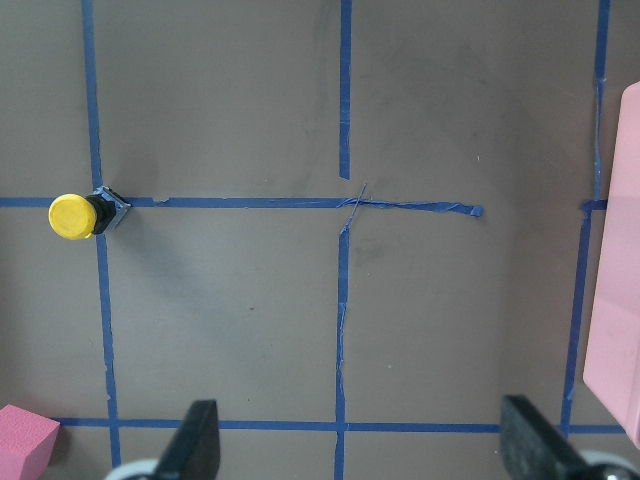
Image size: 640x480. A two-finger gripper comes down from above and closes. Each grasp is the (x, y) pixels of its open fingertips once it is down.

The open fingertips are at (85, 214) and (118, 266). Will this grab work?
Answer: No

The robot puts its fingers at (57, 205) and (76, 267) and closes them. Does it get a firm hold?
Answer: No

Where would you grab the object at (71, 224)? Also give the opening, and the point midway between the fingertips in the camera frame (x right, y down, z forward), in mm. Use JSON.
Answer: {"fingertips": [[79, 181], [97, 245]], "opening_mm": 58, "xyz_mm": [-207, -25, 413]}

